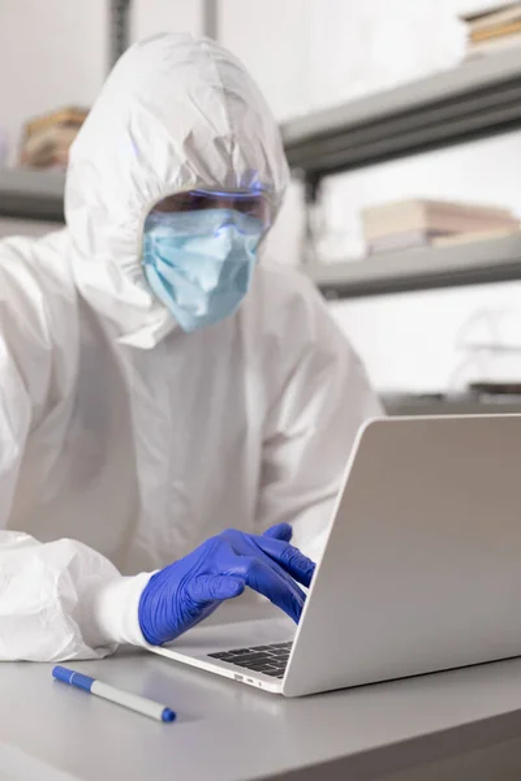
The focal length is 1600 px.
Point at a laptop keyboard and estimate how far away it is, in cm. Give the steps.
Location: (259, 657)
Endpoints: (209, 655), (287, 659)
Size in pixels = sqrt((287 - 209)^2 + (659 - 655)^2) = 78 px
Physical size: about 7.6 cm
Depth = focal length * physical size / size in pixels = 1600 * 7.6 / 78 = 155.9 cm
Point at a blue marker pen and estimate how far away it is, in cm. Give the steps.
Location: (113, 694)
Endpoints: (52, 671), (175, 719)
Size in pixels = sqrt((175 - 52)^2 + (719 - 671)^2) = 132 px
Physical size: about 11.7 cm
Depth = focal length * physical size / size in pixels = 1600 * 11.7 / 132 = 141.8 cm
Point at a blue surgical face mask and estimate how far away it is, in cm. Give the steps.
Location: (201, 262)
Endpoints: (175, 316), (227, 208)
Size in pixels = sqrt((227 - 175)^2 + (316 - 208)^2) = 120 px
Physical size: about 14.2 cm
Depth = focal length * physical size / size in pixels = 1600 * 14.2 / 120 = 189.3 cm
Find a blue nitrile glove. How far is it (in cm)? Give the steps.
Location: (224, 581)
Endpoints: (138, 611), (302, 553)
Size in pixels = sqrt((302 - 138)^2 + (611 - 553)^2) = 174 px
Physical size: about 16.8 cm
Depth = focal length * physical size / size in pixels = 1600 * 16.8 / 174 = 154.5 cm
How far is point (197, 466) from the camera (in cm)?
205.3
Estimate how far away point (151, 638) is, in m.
1.573
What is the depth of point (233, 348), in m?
2.105
